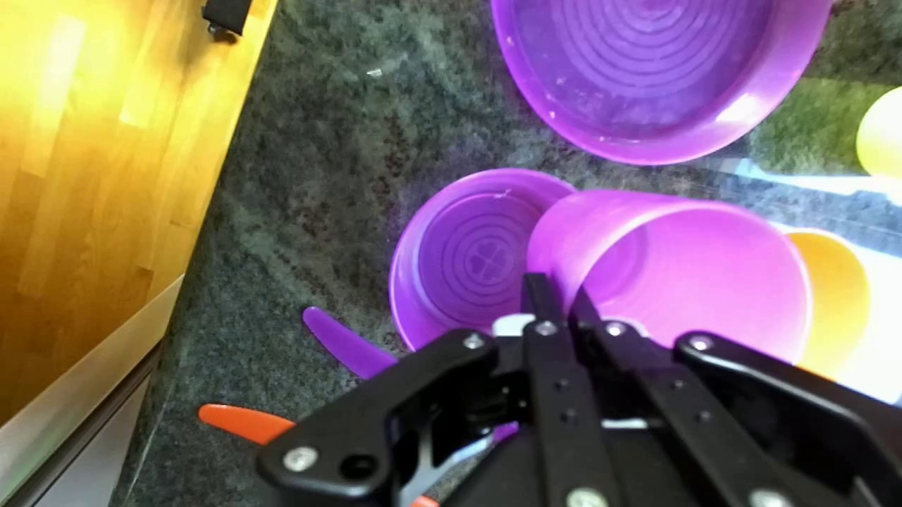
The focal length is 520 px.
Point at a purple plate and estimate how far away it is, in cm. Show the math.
Pixel: (647, 56)
Endpoints: (515, 82), (795, 82)
Size in the image = 795 - 515 = 280 px
Real size ≈ 15.8 cm
Distance from the camera = focal length * real size / size in the image = 520 * 15.8 / 280 = 29.3 cm
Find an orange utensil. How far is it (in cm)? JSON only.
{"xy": [243, 422], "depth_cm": 31.5}
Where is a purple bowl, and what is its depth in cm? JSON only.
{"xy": [468, 263], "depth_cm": 30.6}
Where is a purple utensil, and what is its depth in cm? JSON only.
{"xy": [349, 345], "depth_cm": 31.0}
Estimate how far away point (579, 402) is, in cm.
9.3
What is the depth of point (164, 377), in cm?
30.4
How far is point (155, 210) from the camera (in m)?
1.145
